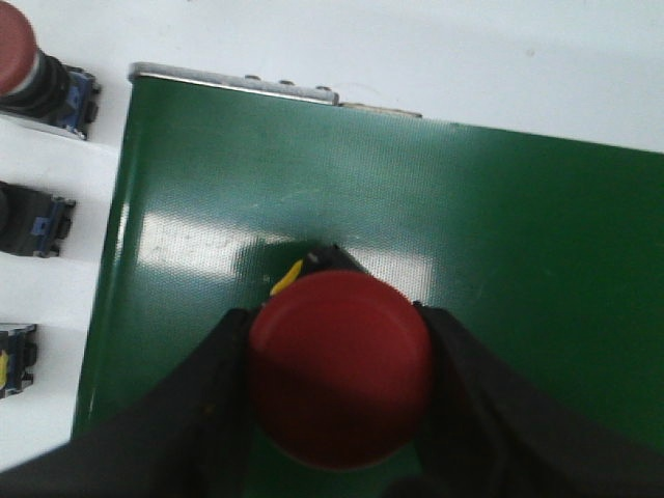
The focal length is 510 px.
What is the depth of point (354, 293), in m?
0.104
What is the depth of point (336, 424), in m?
0.099
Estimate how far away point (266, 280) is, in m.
0.187
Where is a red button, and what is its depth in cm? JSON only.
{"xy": [339, 372], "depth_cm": 10.0}
